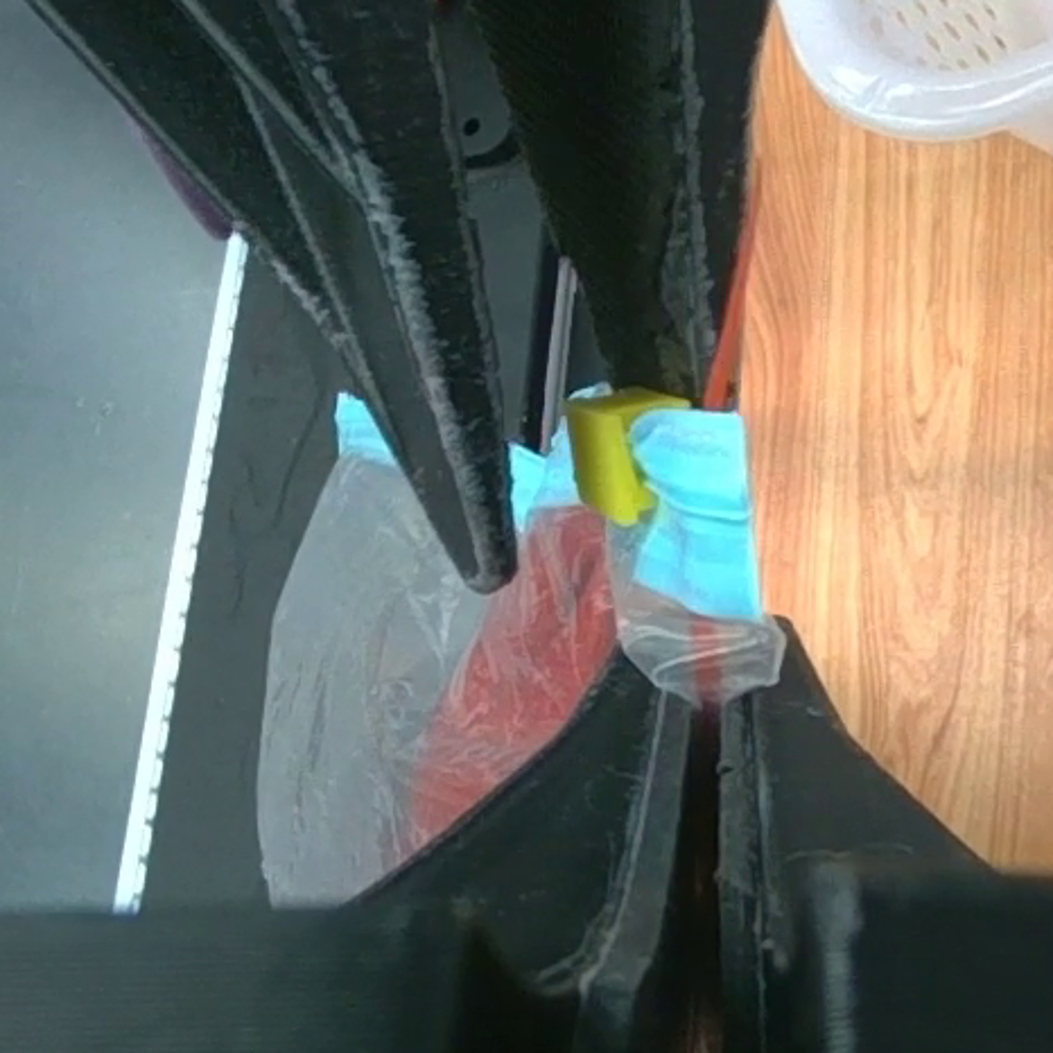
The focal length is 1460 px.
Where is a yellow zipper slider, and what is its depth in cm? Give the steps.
Pixel: (611, 457)
Opposite edges: (594, 509), (633, 386)
Size in the image = sqrt((633 - 594)**2 + (509 - 386)**2) = 129 px
Physical size ~ 1.1 cm
Distance from the camera = focal length * physical size / size in the image = 1460 * 1.1 / 129 = 12.4 cm
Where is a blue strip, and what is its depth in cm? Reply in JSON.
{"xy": [703, 541], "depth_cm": 12.3}
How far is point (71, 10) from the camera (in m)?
0.134
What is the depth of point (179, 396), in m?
0.494
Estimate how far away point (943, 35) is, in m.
0.334
